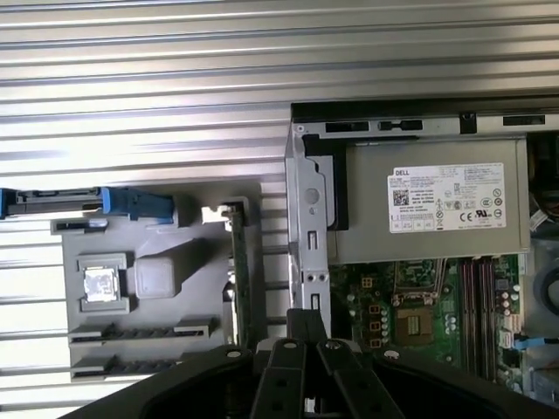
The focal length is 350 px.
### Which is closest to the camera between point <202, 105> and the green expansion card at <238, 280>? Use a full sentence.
From the camera's viewpoint, the closer of point <202, 105> and the green expansion card at <238, 280> is the green expansion card at <238, 280>.

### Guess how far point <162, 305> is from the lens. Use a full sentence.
Seen from the camera, point <162, 305> lies at a depth of 37.0 centimetres.

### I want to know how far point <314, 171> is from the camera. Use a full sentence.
Point <314, 171> lies at roughly 20.9 centimetres from the camera.

